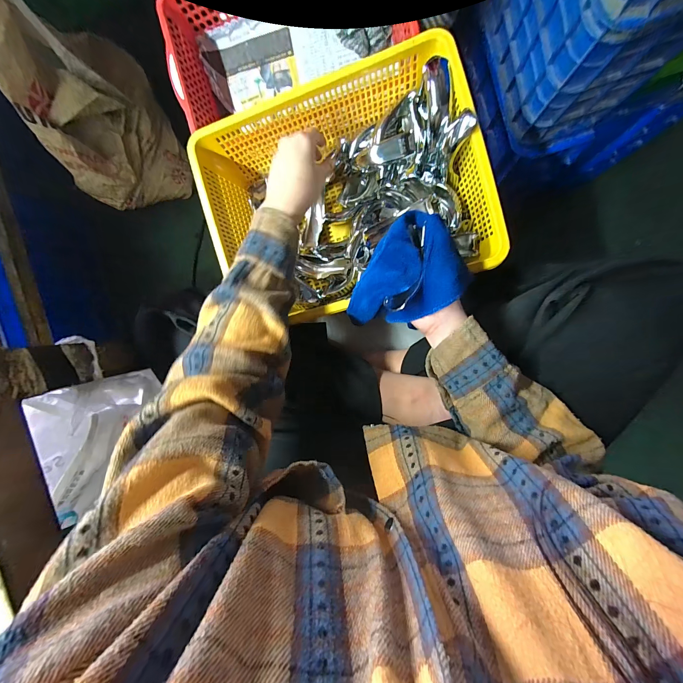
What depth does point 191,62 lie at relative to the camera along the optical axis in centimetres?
51.0

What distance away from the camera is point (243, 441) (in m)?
0.278

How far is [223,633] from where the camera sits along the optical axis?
150mm

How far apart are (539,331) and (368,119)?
16.15 inches

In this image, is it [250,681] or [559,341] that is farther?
[559,341]

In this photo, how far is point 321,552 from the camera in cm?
21.8

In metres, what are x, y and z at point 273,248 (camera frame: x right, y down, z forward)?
(-0.081, -0.110, 0.352)

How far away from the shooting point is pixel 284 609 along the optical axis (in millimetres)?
175

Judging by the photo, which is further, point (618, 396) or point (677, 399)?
point (677, 399)

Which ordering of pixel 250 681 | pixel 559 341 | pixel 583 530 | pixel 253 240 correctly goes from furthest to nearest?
1. pixel 559 341
2. pixel 253 240
3. pixel 583 530
4. pixel 250 681

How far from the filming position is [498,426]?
33.1 centimetres

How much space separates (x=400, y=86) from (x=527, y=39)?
0.882ft

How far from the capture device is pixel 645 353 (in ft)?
1.204

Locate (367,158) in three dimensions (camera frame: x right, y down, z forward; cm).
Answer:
(4.0, -28.3, 45.7)

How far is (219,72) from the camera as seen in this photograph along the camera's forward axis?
1.758 ft

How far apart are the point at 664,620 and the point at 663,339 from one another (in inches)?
13.49

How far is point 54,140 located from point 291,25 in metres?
0.764

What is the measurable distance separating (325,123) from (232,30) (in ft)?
0.904

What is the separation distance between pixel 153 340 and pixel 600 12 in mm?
714

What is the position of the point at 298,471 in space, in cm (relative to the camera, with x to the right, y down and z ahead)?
(-5.0, 15.2, 34.4)

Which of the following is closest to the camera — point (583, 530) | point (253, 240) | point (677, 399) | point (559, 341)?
point (583, 530)

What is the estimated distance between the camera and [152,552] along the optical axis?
0.594 feet
